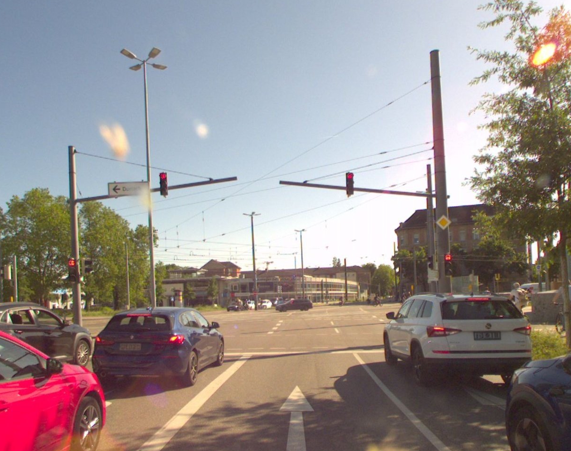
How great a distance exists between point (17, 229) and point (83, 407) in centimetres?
8099

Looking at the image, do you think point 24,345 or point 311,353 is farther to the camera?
point 311,353

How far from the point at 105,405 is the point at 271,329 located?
19352 mm

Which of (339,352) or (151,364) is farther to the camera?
(339,352)

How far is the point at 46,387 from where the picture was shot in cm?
357

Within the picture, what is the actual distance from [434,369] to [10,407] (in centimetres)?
622

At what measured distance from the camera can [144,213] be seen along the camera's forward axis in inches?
929

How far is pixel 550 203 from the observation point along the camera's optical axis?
860 cm

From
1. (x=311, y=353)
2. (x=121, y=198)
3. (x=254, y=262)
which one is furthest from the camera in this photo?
(x=254, y=262)

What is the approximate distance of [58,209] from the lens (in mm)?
66905

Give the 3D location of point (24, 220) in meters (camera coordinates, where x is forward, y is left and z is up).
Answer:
(73.29, 42.18, 0.64)

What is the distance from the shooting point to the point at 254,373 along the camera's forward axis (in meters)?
9.34

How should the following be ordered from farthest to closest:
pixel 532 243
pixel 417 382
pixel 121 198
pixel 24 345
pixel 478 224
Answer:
pixel 121 198 → pixel 478 224 → pixel 532 243 → pixel 417 382 → pixel 24 345

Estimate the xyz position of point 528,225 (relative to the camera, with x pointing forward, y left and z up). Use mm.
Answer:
(9116, -4675, -42)

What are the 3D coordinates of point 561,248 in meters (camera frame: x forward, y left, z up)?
(9.54, -5.60, -0.52)

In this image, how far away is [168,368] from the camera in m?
7.53

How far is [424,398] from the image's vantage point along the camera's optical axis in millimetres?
6842

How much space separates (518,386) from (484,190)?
24.8 ft

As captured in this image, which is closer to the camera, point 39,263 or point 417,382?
point 417,382

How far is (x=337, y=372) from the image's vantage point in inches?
366

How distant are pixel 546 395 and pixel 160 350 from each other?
6.00 meters

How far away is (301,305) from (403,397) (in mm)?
49457

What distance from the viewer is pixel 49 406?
350 cm
